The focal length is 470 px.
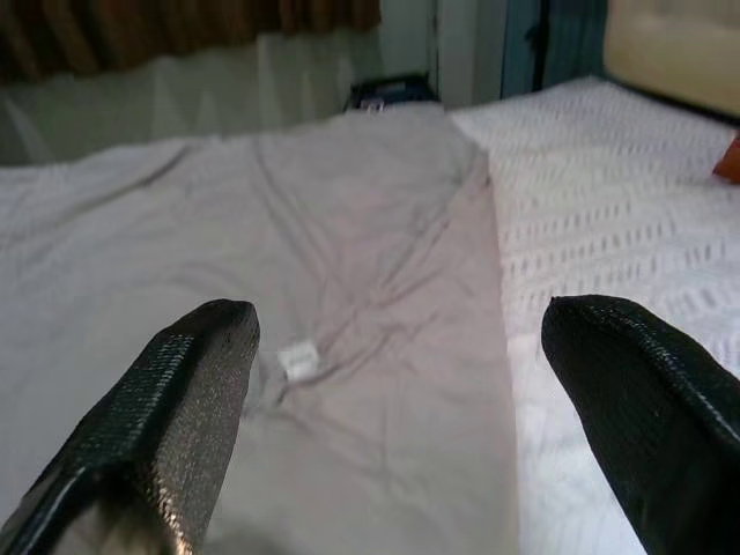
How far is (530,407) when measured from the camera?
0.42m

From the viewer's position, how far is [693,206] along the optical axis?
65.1cm

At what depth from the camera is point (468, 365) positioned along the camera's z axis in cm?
43.3

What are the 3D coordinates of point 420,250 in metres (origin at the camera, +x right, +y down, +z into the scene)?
(0.064, -0.034, 0.606)

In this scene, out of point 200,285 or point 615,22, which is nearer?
point 200,285

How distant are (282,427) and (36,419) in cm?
28.7

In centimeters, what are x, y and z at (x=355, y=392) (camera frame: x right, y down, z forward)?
(-1.4, 10.1, 40.6)

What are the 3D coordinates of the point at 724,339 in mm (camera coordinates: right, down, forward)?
(350, 62, 454)

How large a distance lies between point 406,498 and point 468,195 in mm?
468

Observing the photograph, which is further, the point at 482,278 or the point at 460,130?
the point at 460,130

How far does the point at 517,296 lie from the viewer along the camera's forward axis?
0.55 m

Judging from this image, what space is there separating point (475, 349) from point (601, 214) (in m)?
0.36

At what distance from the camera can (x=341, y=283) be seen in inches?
22.47

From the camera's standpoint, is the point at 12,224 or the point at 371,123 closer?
the point at 12,224

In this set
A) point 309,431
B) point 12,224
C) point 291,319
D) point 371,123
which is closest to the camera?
point 309,431

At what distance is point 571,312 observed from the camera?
0.09 m

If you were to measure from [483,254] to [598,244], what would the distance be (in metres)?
0.17

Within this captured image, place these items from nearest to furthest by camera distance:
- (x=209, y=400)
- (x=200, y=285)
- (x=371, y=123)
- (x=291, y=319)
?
(x=209, y=400) < (x=291, y=319) < (x=200, y=285) < (x=371, y=123)

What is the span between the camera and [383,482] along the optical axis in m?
0.33

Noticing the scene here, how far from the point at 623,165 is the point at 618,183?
66mm

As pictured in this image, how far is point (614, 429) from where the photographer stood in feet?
0.25

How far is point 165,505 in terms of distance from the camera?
61 mm

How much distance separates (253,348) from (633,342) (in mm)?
76
